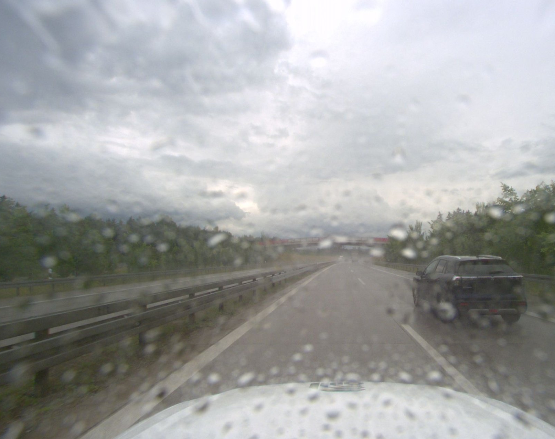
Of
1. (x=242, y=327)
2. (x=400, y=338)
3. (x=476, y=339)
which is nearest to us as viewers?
(x=476, y=339)

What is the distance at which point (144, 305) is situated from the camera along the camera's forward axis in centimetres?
558

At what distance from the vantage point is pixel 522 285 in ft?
46.2

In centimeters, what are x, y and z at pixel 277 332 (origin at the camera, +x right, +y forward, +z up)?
(3, 665, -227)

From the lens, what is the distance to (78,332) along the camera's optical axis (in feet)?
17.6

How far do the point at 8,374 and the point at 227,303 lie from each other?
856 cm

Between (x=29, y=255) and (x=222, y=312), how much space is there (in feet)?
64.0

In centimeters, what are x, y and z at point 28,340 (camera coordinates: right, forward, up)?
(-307, 464, -153)

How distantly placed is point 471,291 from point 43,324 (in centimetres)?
603

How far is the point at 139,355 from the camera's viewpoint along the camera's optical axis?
17.6ft

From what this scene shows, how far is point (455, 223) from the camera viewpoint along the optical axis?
101ft

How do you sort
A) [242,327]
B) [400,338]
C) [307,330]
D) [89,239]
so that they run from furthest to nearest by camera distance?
[89,239]
[242,327]
[307,330]
[400,338]

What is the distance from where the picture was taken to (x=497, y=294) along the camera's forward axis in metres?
5.06

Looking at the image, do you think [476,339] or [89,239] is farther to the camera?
[89,239]

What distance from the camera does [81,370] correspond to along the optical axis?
5.20 meters

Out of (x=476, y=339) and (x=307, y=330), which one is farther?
(x=307, y=330)

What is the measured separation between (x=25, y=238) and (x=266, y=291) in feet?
55.3

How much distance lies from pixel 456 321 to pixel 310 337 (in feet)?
10.1

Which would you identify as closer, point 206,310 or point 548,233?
point 206,310

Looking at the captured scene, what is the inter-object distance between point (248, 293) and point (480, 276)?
11.5m

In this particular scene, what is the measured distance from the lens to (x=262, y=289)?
60.4 ft

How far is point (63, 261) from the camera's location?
26131 millimetres

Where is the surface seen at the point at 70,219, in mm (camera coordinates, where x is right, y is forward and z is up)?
(-14151, 26287, -186)
